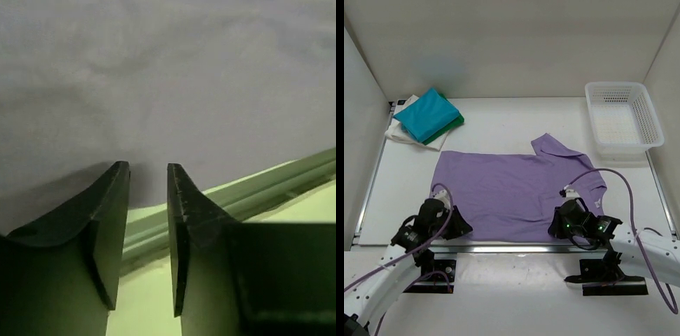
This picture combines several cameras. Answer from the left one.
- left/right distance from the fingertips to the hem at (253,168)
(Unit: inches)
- 3 in right.
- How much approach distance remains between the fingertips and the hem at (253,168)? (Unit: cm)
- 5 cm.
